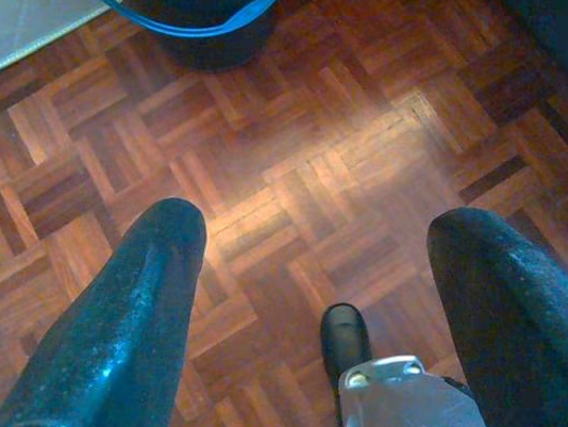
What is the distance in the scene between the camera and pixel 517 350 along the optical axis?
67mm

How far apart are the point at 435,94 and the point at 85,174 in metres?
0.609

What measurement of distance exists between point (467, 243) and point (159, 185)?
2.238 feet

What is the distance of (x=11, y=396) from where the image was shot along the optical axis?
5.4 cm

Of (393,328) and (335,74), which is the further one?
(335,74)

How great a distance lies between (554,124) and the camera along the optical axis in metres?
0.698

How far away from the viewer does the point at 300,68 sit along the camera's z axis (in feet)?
2.435

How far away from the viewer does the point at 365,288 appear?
66.4 centimetres

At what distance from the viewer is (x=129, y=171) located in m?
0.728

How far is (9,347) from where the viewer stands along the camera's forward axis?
0.685 m

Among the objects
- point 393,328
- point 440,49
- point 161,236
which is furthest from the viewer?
point 440,49

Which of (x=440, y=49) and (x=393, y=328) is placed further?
(x=440, y=49)

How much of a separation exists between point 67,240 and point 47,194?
0.298 ft

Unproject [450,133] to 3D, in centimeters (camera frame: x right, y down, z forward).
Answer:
(27.3, -13.1, 70.3)

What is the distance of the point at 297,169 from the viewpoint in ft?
2.317

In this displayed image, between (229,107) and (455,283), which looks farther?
(229,107)

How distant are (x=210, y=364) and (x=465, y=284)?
63.3 cm

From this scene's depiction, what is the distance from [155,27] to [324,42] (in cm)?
31.3

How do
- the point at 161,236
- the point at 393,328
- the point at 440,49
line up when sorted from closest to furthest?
1. the point at 161,236
2. the point at 393,328
3. the point at 440,49

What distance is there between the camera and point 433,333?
0.647 metres

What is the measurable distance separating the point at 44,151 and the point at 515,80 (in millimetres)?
819

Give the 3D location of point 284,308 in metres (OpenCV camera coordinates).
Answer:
(0.000, 0.146, 0.668)

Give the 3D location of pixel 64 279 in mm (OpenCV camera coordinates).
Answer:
(-357, 107, 700)
